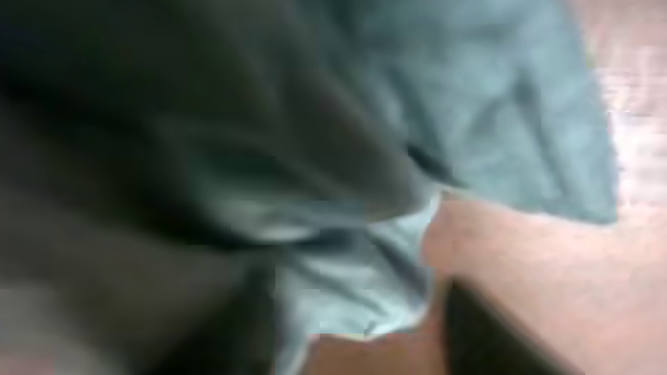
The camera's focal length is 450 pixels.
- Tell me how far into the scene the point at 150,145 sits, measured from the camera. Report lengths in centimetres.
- 12.3 centimetres
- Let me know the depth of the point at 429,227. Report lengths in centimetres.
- 14.8 centimetres
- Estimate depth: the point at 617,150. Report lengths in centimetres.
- 12.4 centimetres
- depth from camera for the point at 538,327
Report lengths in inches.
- 7.4 inches
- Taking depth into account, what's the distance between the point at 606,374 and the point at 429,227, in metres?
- 0.147 metres
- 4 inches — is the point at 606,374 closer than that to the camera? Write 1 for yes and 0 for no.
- 0
